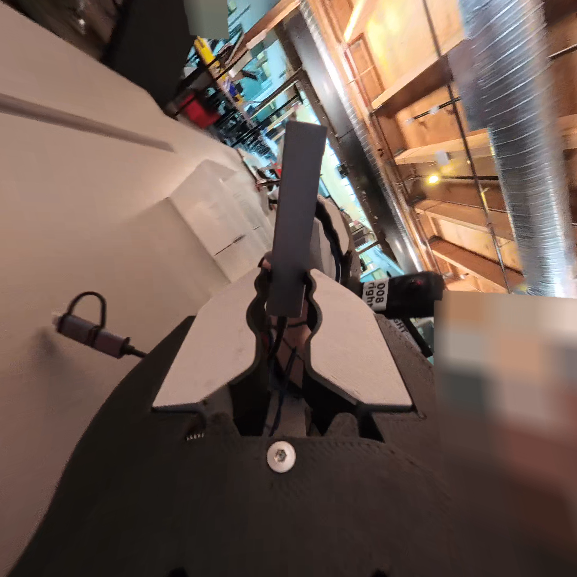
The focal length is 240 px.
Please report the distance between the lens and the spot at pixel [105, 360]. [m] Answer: Approximately 0.201 metres.
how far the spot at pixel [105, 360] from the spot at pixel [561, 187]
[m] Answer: Approximately 3.263 metres.
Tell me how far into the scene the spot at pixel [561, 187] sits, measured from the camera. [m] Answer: Approximately 2.080 metres.
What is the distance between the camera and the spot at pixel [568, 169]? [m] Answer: Approximately 2.566 metres.
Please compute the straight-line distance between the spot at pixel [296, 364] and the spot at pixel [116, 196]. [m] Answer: Approximately 0.352 metres.
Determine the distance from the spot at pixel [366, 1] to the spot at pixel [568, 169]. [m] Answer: Approximately 3.575 metres.
